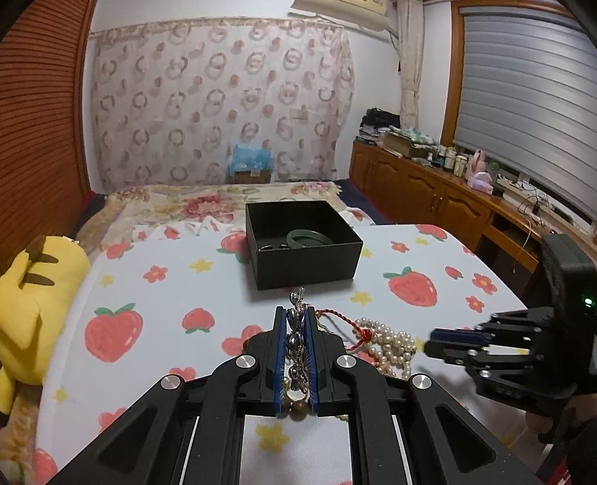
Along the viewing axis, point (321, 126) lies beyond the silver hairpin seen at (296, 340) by 6.3 ft.
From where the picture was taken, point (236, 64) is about 5.1 ft away.
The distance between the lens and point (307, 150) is 6.9 ft.
